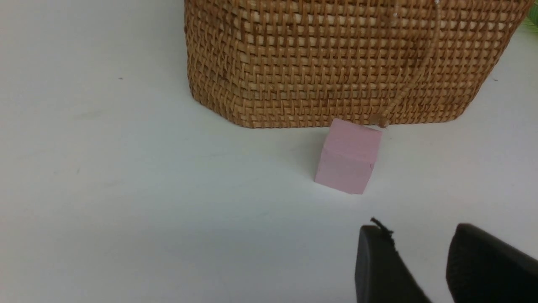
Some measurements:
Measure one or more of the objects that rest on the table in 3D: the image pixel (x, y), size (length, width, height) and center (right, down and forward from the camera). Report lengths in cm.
- pink cube: [349, 152]; [3.4, 3.1, 3.6]; [5.4, 0.6, 26.3] cm

